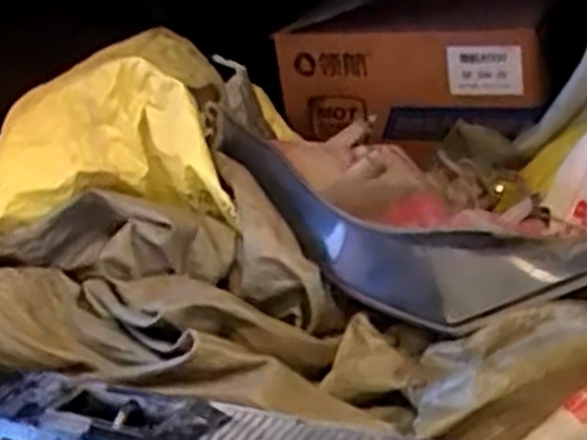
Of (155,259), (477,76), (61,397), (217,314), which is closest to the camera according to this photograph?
(61,397)

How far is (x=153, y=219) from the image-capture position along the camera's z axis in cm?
79.2

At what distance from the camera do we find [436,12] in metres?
1.32

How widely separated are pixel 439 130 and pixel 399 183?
0.27 meters

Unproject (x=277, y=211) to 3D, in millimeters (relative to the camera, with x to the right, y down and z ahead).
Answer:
(-15, -8, 812)

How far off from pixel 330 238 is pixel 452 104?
0.40 metres

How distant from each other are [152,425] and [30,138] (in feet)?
1.37

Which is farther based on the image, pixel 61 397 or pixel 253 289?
pixel 253 289

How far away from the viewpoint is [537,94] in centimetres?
104.3

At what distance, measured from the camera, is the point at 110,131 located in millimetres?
867

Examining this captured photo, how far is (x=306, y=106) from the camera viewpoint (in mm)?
1207

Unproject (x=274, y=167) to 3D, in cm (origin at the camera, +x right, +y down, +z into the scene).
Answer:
(-1.8, -5.1, 84.2)

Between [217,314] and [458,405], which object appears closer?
[458,405]

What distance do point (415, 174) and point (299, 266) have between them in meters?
0.20

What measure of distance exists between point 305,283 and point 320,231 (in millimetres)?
50

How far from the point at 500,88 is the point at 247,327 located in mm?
516

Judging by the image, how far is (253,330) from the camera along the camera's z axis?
0.72 meters

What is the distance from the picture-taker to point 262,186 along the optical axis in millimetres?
841

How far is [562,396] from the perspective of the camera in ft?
2.00

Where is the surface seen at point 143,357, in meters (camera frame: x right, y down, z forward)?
(-0.130, 0.120, 0.775)

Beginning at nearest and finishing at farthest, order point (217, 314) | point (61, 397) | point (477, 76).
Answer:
point (61, 397) < point (217, 314) < point (477, 76)

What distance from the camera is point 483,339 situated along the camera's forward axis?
2.281 feet
